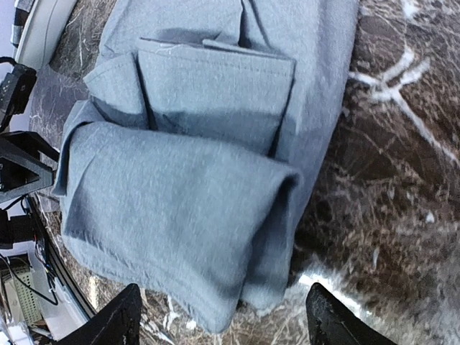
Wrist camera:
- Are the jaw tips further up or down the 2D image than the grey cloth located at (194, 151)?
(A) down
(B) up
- (A) down
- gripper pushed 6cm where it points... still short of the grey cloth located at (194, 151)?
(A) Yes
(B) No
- (B) No
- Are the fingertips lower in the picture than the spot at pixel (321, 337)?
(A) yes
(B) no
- (B) no
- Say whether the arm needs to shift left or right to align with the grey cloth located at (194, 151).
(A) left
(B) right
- (A) left
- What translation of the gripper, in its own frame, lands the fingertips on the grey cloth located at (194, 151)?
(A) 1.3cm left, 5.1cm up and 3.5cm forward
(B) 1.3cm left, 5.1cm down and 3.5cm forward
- (A) 1.3cm left, 5.1cm up and 3.5cm forward
